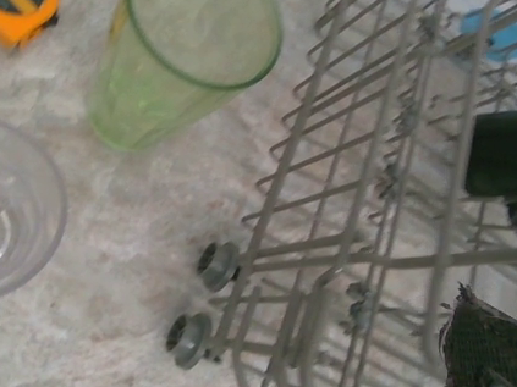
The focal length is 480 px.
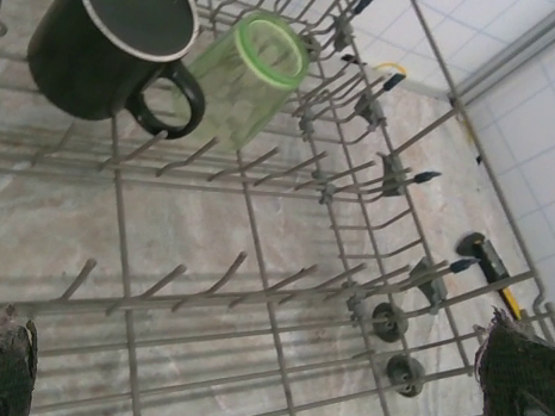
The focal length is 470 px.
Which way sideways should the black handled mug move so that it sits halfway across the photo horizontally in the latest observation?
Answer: right
